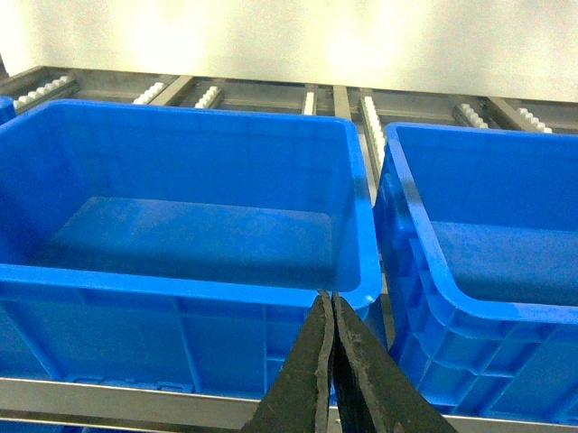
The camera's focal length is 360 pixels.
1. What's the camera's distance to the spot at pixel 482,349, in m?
0.260 m
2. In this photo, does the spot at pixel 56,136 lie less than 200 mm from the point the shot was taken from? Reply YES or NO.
NO
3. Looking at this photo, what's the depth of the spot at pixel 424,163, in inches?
20.0 in
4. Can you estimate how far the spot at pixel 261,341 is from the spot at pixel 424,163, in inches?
14.1 in
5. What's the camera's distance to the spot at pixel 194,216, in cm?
56.3 cm
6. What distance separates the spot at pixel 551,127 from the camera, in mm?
986 mm
